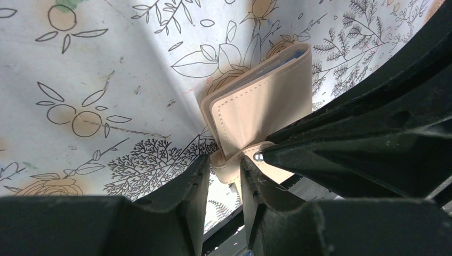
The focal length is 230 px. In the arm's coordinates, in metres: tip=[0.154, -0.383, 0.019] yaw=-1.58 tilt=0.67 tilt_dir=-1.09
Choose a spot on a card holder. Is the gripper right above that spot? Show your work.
Card holder: pixel (263, 101)
Spot straight below the gripper: (223, 159)
Gap right in the image ≈ 0.023 m
Gap up in the image ≈ 0.037 m
Image right, in the arm's axes = (cos(yaw), sin(yaw)) = (cos(-1.58), sin(-1.58)) = (-0.009, -1.000)
Image up, in the arm's axes = (-sin(yaw), cos(yaw)) = (1.000, -0.009)
Move = gap right · image right + gap up · image up = 0.023 · (-0.009, -1.000) + 0.037 · (1.000, -0.009) = (0.037, -0.023) m
New position = tip + move = (0.154, -0.383) + (0.037, -0.023) = (0.191, -0.406) m
Distance to move = √(0.037² + (-0.023)²) = 0.044 m
Lined up (within 0.02 m)? 0.044 ≥ 0.02, so no
